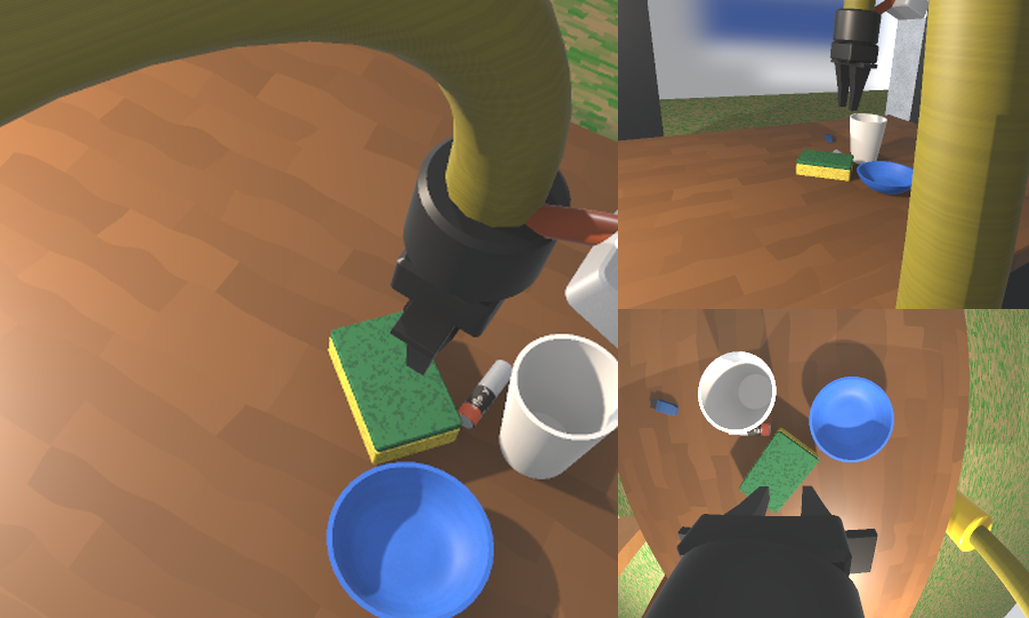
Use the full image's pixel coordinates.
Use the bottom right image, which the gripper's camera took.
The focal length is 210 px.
What's the distance to the cup near (737, 392) from the camera position?
Options: 0.74 m | 0.22 m | 1.35 m | 0.40 m
0.22 m
How far into the scene is the plug near (664, 406), counting from the camera?
Options: 0.21 m | 0.58 m | 0.35 m | 0.95 m
0.21 m
quick check: the battery near (760, 430) or the spot at (922, 536) closer to cam?
Options: the spot at (922, 536) | the battery near (760, 430)
the battery near (760, 430)
